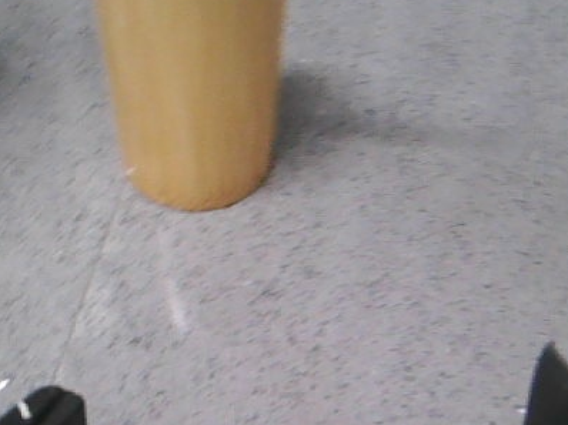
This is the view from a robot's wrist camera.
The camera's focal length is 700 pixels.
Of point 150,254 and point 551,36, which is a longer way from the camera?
Point 551,36
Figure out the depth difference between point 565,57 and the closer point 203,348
138mm
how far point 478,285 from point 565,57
192mm
